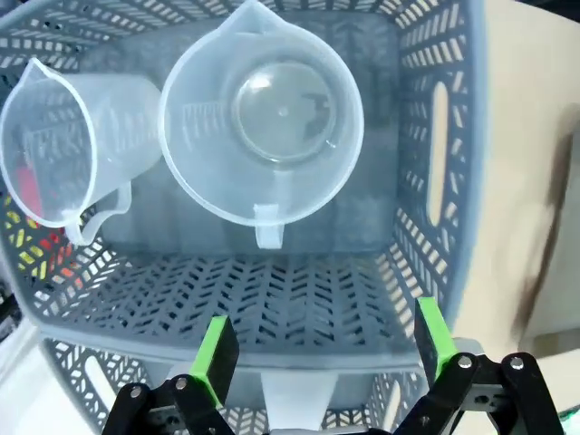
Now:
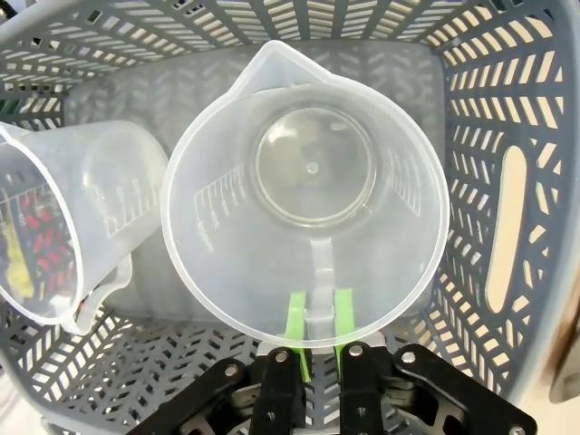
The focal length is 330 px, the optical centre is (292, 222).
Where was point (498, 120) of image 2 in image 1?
[430, 65]
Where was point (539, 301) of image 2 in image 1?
[463, 203]
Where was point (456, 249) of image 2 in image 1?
[407, 182]
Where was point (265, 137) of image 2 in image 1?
[246, 84]
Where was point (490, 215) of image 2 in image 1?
[427, 143]
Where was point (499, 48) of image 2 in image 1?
[428, 9]
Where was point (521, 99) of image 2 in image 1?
[441, 44]
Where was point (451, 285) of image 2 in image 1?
[405, 215]
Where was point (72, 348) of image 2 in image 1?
[72, 273]
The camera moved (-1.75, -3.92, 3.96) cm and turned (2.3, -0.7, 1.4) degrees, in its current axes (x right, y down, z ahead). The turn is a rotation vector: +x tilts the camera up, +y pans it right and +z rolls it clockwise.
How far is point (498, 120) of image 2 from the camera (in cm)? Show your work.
Match in image 1: (430, 65)
Lens distortion: too large to triangulate
Depth ≈ 13.0 cm
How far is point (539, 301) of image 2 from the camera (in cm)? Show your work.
Match in image 1: (463, 203)
Lens distortion: too large to triangulate
Depth ≈ 10.6 cm
